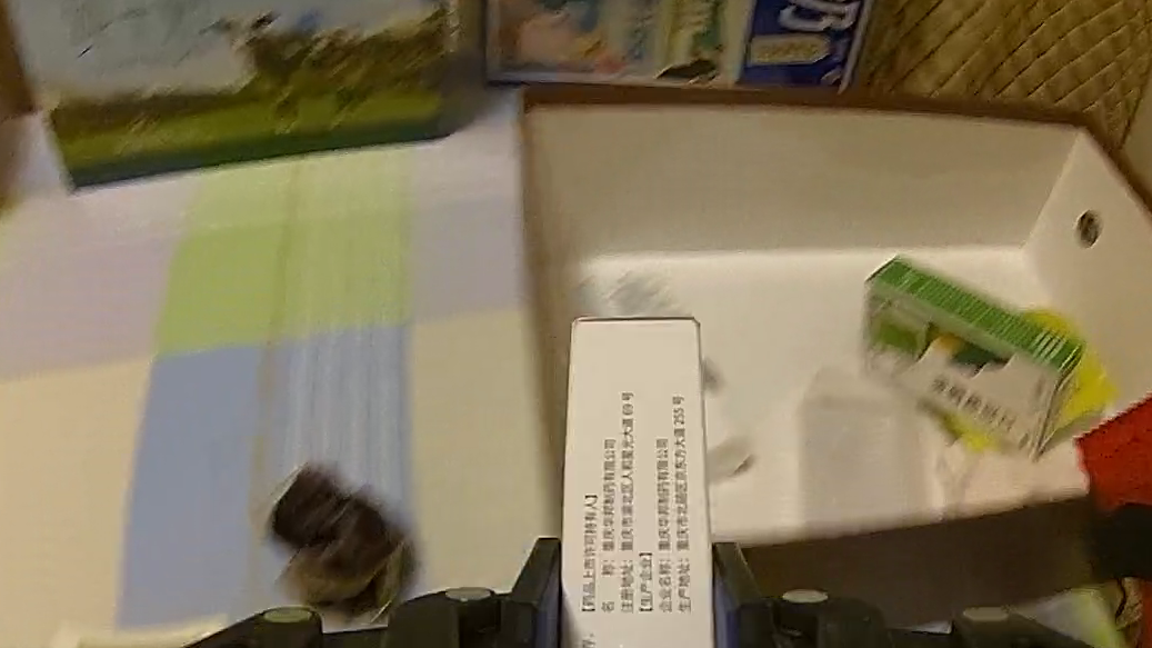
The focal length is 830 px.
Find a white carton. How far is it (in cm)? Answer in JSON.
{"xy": [635, 531], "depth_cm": 13.9}
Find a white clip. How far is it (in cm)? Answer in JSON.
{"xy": [118, 644], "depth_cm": 27.5}
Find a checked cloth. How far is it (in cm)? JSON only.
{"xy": [63, 377], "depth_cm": 37.8}
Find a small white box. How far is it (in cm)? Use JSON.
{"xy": [635, 450], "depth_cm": 14.7}
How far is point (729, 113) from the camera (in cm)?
40.8
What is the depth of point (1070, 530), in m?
0.287
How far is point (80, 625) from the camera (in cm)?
29.7
